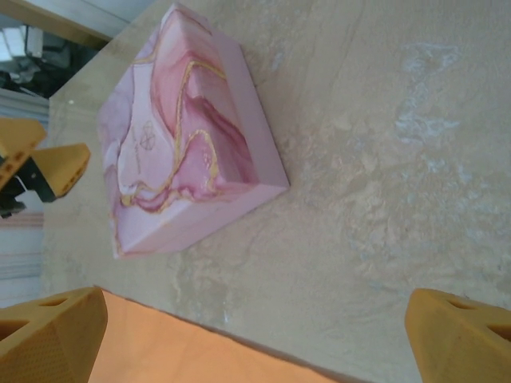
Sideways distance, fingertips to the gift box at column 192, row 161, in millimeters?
41mm to the left
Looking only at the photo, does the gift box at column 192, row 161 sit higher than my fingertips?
yes
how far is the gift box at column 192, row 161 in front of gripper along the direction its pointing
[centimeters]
approx. 11.8cm
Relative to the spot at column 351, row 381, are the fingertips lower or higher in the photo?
higher
